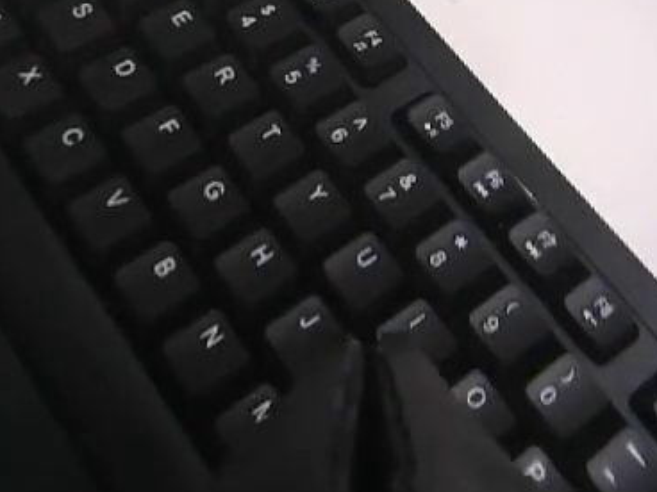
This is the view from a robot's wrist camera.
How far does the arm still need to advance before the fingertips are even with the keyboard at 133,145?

~0.093 meters

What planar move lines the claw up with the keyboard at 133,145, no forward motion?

Left by 0.051 meters and up by 0.014 meters

